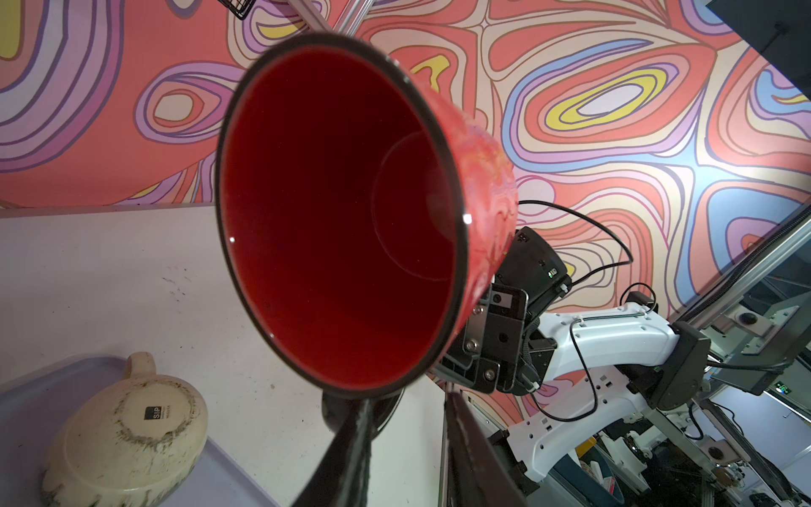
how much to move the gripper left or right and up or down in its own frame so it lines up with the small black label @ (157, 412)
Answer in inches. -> To center the small black label @ (157, 412) on the tool axis, the gripper moves 8.2 in to the left and 5.2 in down.
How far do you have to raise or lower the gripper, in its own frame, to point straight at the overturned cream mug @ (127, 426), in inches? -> The up/down offset of the overturned cream mug @ (127, 426) from the tool axis, in the gripper's frame, is 4.9 in down.
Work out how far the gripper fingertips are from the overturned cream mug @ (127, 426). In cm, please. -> The fingertips are 26.1 cm from the overturned cream mug @ (127, 426).
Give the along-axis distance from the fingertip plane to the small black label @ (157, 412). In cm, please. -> 9.6 cm ahead.
